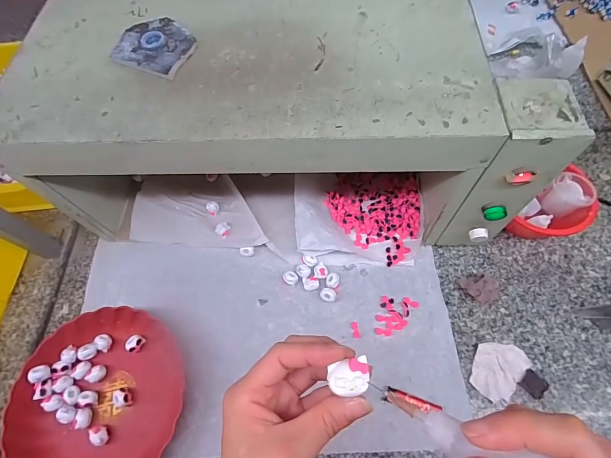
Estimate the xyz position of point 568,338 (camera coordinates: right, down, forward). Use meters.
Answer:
(0.395, 0.163, 0.525)

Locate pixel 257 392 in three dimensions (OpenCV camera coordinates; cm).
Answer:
(-2.9, 10.0, 21.4)

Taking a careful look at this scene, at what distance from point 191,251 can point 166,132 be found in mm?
284

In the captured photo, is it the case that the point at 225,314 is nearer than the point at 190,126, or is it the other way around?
the point at 190,126

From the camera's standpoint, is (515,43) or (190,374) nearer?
(190,374)

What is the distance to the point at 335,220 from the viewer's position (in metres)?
0.602

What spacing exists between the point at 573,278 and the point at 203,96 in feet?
2.039

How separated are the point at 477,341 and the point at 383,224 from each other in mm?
226

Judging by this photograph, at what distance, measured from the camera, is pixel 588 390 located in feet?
1.628

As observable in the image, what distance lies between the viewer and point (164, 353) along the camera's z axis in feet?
1.793

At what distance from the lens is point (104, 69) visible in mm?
413

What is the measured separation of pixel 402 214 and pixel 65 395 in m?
0.592

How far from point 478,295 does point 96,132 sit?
1.851ft

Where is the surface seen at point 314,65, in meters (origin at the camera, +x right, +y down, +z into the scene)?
(0.011, -0.191, 0.394)

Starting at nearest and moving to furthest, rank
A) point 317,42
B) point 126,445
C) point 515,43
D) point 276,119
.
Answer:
point 276,119 → point 317,42 → point 126,445 → point 515,43

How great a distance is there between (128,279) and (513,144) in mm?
608

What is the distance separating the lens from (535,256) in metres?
0.582

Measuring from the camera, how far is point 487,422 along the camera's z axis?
0.161m

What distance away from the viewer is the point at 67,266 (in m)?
0.629

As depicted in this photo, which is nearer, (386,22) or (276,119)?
(276,119)

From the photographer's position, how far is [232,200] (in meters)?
0.644

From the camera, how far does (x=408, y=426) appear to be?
0.483 m

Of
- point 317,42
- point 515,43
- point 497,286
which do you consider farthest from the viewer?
point 515,43
